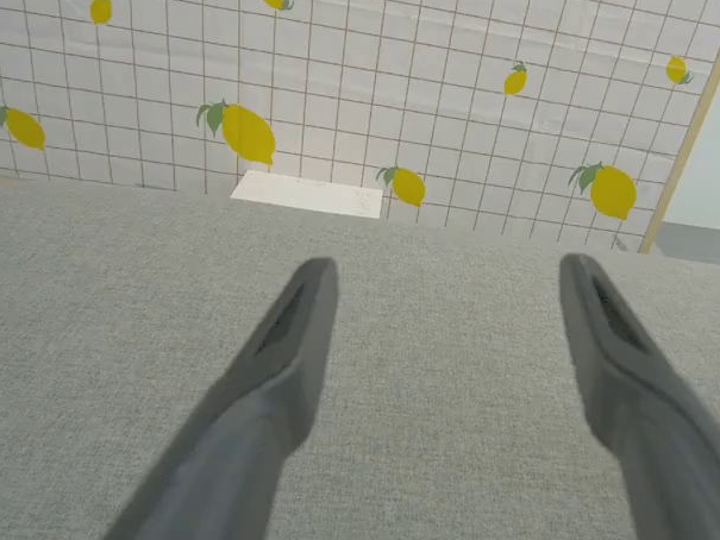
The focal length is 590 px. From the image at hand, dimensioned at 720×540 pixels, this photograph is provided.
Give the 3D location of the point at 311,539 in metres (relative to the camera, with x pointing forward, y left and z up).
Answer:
(0.217, 0.018, -0.096)

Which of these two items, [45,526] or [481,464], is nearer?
[45,526]

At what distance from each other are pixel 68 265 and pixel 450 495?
0.813 feet

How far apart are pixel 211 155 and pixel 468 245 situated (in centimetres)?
63.1

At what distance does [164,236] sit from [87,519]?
19.9 cm

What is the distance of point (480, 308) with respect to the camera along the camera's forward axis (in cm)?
34.2

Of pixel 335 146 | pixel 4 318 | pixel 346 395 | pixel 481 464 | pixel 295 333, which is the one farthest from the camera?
pixel 335 146

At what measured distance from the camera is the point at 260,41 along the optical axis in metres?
0.833

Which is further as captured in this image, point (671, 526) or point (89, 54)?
point (89, 54)

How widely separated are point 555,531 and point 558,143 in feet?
2.477

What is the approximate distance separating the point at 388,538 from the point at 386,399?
0.068 metres

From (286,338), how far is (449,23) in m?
0.801

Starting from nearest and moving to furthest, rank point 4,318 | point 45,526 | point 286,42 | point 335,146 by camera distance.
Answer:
point 45,526
point 4,318
point 286,42
point 335,146

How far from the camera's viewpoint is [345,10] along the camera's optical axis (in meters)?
0.800

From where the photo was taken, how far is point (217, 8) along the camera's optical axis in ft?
2.667

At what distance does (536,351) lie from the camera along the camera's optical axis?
314mm

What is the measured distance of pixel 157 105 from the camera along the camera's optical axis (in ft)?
2.958

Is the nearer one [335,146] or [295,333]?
[295,333]

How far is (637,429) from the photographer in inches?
3.23

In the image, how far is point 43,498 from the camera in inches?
8.82

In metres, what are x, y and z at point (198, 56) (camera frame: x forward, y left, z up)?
(0.853, 0.235, 0.311)

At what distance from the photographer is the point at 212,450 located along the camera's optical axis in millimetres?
76

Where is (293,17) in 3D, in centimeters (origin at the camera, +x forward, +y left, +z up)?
(81.2, 9.6, 35.6)
